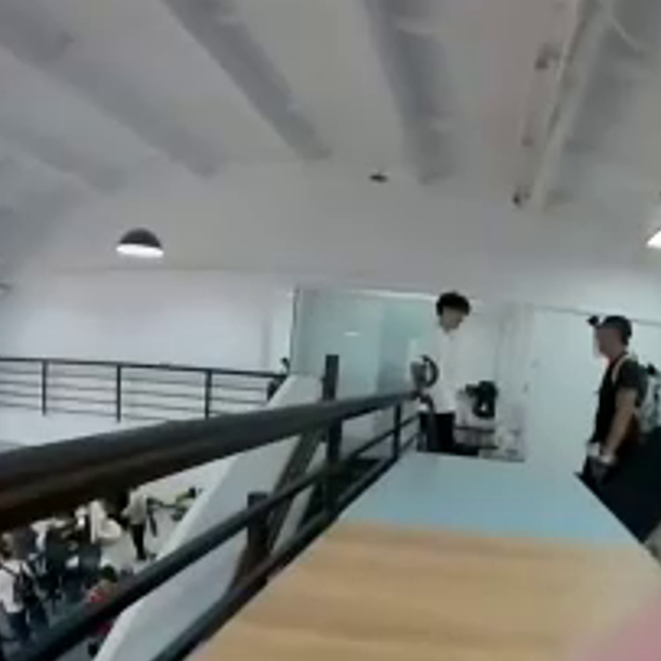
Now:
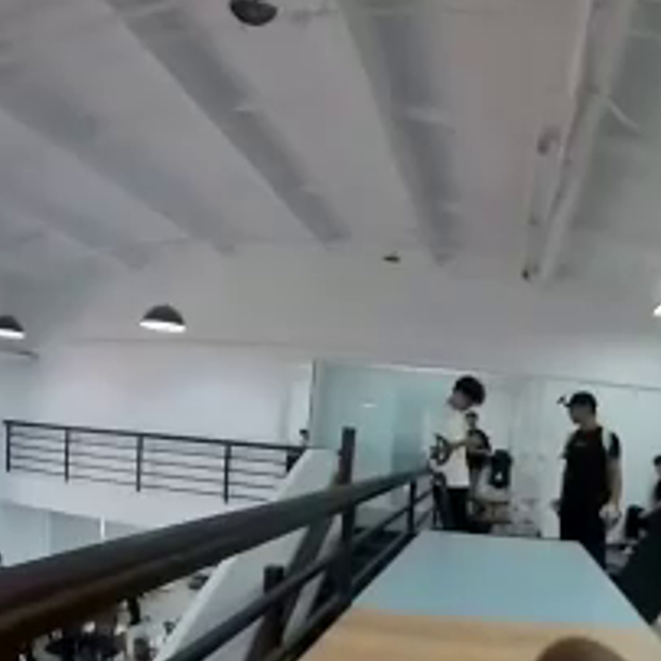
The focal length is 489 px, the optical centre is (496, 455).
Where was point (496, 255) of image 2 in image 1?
[487, 177]
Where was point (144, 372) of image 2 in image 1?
[122, 301]
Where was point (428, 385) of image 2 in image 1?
[413, 312]
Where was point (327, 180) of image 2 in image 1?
[311, 96]
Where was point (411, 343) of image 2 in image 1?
[396, 268]
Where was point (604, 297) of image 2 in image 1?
[597, 225]
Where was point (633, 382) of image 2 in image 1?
[623, 314]
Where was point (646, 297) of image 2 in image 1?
[640, 227]
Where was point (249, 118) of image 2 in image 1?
[230, 30]
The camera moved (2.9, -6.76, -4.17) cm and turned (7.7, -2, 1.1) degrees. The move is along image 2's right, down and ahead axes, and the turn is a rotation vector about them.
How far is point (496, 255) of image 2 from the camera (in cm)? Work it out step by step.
Match in image 1: (487, 177)
Lens distortion: too large to triangulate
Estimated depth ≈ 601.8 cm
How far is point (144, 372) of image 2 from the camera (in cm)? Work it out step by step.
Match in image 1: (122, 301)
Lens distortion: too large to triangulate
Estimated depth ≈ 608.4 cm
